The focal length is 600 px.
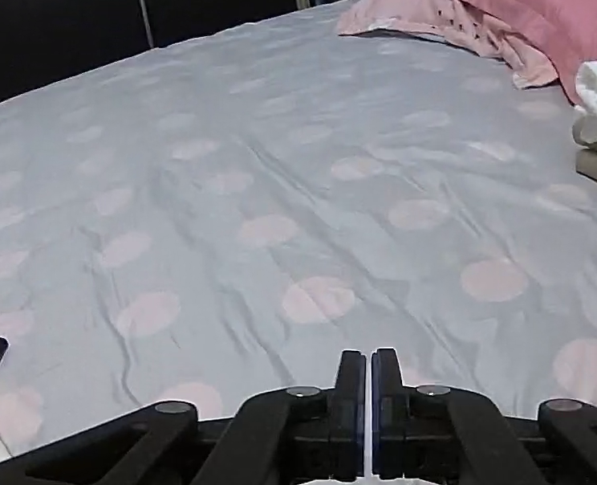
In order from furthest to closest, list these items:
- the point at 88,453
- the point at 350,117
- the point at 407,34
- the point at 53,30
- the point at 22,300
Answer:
the point at 53,30 > the point at 407,34 > the point at 350,117 > the point at 22,300 > the point at 88,453

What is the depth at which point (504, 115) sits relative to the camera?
892 millimetres

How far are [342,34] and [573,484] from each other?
4.574 feet

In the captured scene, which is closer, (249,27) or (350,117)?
(350,117)

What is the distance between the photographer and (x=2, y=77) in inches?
86.73

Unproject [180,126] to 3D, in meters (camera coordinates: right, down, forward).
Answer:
(-0.212, -0.204, 1.050)

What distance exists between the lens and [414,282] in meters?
0.601

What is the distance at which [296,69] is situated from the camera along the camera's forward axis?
47.59 inches

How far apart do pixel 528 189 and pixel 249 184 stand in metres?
0.373

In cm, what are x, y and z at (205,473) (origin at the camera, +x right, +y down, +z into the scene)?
(-1.4, 3.2, 8.0)

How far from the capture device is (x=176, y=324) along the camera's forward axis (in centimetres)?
60.3

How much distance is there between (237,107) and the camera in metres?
1.082

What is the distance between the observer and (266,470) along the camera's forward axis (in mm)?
81

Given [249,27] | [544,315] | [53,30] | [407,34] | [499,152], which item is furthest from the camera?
[53,30]

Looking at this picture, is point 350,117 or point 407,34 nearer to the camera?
point 350,117

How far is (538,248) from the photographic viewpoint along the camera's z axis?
0.609m

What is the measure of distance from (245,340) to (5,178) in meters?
0.691

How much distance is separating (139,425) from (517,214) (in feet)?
2.100

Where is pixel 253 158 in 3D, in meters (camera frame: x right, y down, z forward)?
(-0.069, -0.124, 0.894)

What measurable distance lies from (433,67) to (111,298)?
762mm

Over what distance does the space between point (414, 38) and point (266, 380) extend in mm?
1003

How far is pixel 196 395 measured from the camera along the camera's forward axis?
51.7cm
